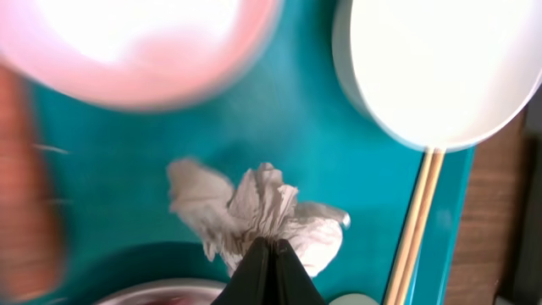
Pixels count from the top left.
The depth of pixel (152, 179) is 162 millimeters.
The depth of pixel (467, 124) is 149 millimeters.
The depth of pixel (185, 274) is 180 millimeters.
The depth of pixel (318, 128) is 177 millimeters.
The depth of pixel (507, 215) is 233 millimeters.
